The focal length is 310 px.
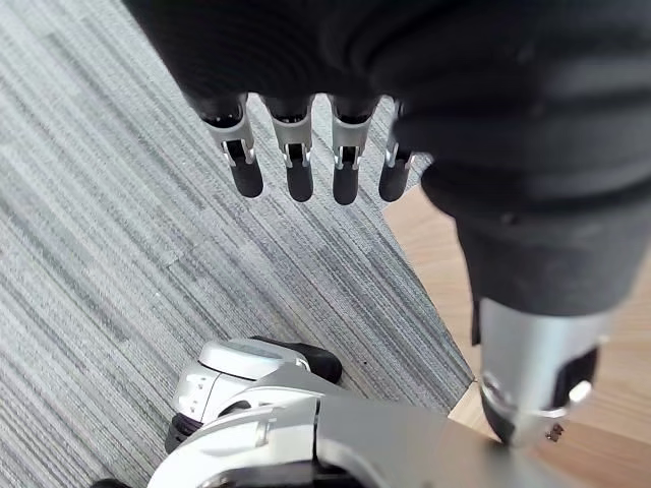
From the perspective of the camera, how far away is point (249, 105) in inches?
25.43

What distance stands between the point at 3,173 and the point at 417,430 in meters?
0.729

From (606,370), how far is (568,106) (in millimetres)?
479

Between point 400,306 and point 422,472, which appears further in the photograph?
point 400,306

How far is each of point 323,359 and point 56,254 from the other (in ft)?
1.597

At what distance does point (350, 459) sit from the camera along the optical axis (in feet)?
0.262

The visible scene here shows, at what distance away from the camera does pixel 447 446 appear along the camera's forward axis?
0.084 metres

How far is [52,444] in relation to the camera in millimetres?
466

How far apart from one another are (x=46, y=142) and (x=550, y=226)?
29.18 inches

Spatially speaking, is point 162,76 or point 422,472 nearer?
point 422,472

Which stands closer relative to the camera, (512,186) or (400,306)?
(512,186)

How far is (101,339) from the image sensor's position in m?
0.508

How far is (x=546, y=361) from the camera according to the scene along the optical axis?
0.057m

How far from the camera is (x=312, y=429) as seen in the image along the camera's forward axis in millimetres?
93

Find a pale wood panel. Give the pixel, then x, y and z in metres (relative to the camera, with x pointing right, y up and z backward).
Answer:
[436,265], at (0.186, -0.023, -0.561)

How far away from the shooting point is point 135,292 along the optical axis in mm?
534

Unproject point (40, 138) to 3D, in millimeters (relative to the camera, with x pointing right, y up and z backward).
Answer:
(-507, 197, -527)

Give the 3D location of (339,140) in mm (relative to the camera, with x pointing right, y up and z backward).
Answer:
(2, 55, -152)
